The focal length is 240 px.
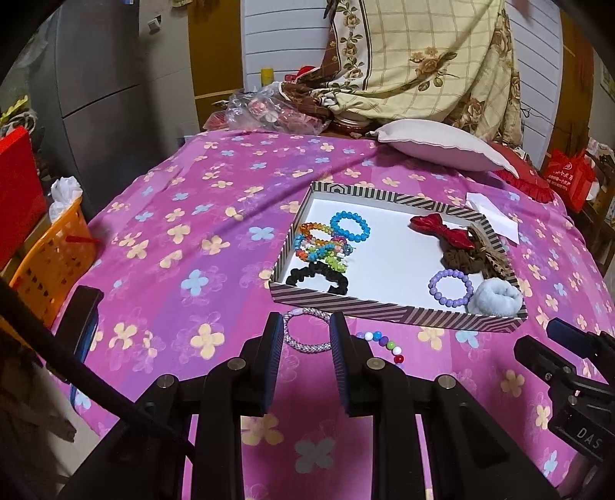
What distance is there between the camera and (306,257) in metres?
0.308

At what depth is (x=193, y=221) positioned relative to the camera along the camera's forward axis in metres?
0.362

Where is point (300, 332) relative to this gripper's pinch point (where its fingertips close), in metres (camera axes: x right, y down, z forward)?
(-0.008, 0.045, 0.114)

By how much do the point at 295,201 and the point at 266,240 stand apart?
11.4cm

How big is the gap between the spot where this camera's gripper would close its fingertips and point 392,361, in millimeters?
142

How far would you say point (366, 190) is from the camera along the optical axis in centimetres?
38.6

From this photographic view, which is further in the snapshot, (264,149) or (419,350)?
(264,149)

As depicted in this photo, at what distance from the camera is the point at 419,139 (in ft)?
1.522

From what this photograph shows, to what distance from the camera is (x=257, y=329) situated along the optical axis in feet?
0.809

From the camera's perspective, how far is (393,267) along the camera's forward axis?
306 mm

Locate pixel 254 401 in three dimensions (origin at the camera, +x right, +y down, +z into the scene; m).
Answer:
(-0.017, 0.046, 0.064)

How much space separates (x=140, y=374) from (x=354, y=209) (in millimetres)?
403

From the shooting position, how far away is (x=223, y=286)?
0.937 feet

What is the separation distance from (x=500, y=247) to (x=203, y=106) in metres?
1.512

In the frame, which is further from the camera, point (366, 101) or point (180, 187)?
point (366, 101)

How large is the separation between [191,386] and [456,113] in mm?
1187

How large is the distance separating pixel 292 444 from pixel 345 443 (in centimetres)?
4.7

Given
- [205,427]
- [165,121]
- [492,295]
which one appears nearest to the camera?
[205,427]

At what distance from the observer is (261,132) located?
0.736 metres

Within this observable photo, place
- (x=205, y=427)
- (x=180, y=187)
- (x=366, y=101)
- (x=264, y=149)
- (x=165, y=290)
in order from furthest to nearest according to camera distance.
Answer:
1. (x=366, y=101)
2. (x=264, y=149)
3. (x=180, y=187)
4. (x=165, y=290)
5. (x=205, y=427)

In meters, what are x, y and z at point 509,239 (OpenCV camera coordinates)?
(0.398, -0.037, 0.340)

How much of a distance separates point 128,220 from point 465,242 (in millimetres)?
632

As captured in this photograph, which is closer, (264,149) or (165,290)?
(165,290)

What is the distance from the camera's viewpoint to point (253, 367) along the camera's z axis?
0.257 ft

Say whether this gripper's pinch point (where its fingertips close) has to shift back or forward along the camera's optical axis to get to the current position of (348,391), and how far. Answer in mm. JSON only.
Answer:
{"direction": "back", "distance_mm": 61}

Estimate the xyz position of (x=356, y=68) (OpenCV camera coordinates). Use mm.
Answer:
(214, -837, 779)

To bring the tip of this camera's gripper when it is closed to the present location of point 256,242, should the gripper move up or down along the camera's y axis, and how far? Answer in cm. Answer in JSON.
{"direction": "up", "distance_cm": 5.7}
